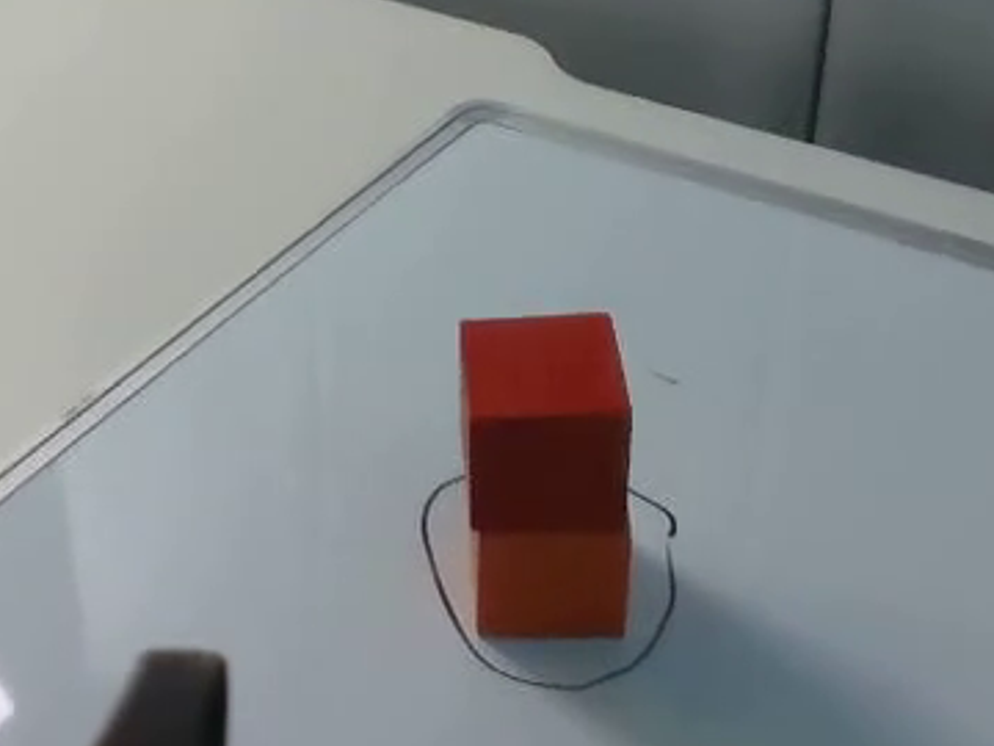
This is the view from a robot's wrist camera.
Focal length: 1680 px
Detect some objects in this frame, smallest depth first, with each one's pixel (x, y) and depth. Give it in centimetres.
- red cube: [548, 413], 50.7 cm
- orange cube: [528, 584], 54.9 cm

